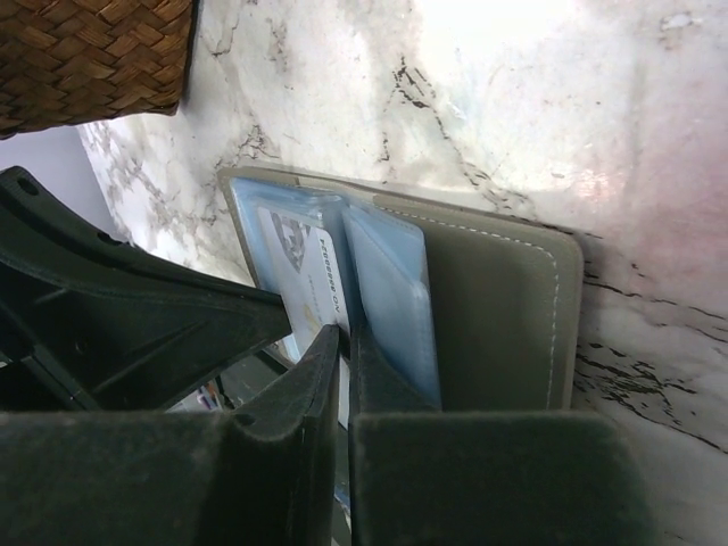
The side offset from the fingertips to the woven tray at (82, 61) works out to 4.1 in left.
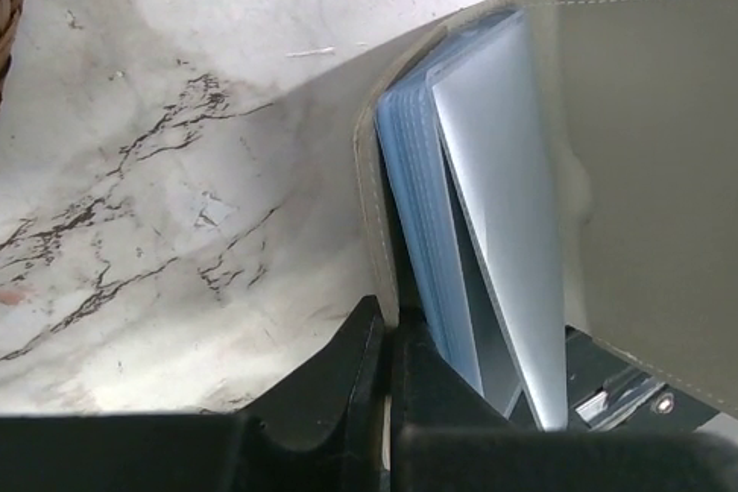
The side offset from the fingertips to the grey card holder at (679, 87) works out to 2.5 in right.
